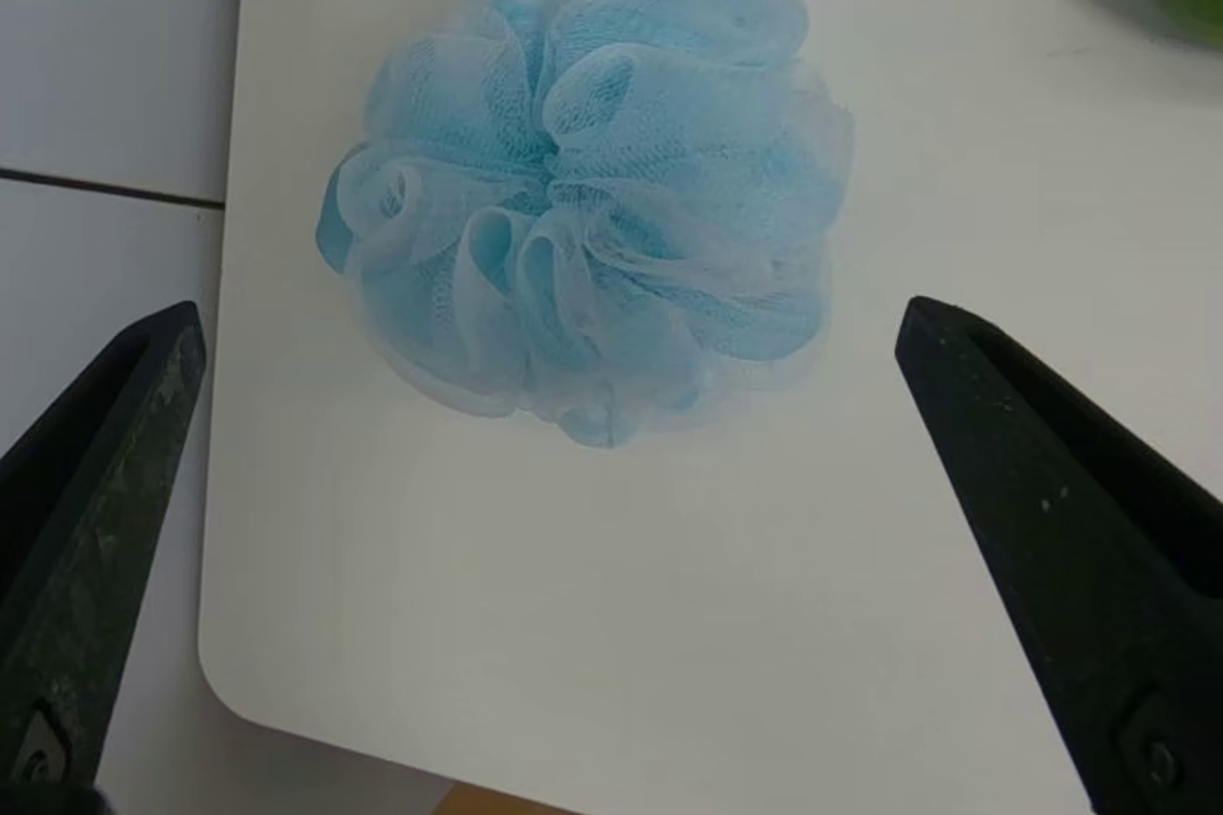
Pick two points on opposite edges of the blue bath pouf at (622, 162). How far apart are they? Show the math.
True size ≈ 12.0 cm
Opposite edges: (365, 314), (800, 57)
Size in the image = sqrt((800 - 365)^2 + (314 - 57)^2) = 505 px
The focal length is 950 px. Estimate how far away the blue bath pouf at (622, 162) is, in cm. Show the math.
Distance = focal length * true size / size in the image = 950 * 12.0 / 505 = 22.6 cm
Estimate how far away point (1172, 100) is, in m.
0.261
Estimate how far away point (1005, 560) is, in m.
0.102
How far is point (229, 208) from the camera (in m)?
0.371
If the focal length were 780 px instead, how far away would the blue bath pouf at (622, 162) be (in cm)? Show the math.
Distance = focal length * true size / size in the image = 780 * 12.0 / 505 = 18.5 cm
